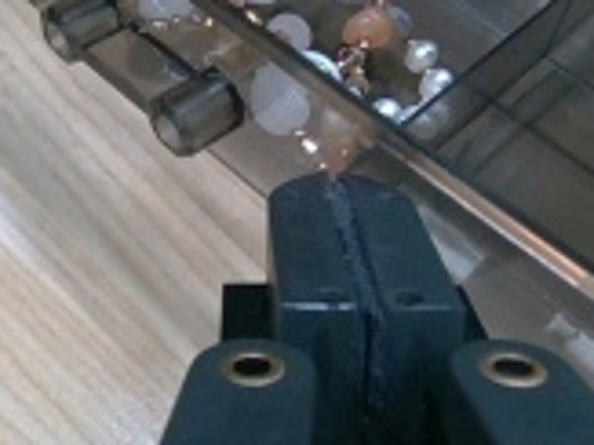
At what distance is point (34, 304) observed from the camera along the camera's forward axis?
15.1 centimetres

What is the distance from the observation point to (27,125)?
0.176 metres

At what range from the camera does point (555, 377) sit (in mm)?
68

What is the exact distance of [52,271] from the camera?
0.511 feet

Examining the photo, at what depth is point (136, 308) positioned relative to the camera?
0.504 ft

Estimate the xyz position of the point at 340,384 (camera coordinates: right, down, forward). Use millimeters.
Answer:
(4, 15, 75)

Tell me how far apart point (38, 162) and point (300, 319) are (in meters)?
0.114

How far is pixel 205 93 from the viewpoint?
113 millimetres

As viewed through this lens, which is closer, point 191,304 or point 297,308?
point 297,308

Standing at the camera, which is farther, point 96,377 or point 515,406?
point 96,377

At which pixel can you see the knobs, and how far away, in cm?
[194, 114], 11.2 cm

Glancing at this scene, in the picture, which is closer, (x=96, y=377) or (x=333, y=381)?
(x=333, y=381)

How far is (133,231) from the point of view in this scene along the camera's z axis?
163mm

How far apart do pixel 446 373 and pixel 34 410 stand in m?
0.094

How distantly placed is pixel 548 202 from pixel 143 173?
0.089 metres

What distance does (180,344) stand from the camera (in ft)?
0.492

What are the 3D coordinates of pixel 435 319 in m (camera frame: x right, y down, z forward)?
(0.013, 0.009, 0.073)

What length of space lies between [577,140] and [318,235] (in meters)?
0.120
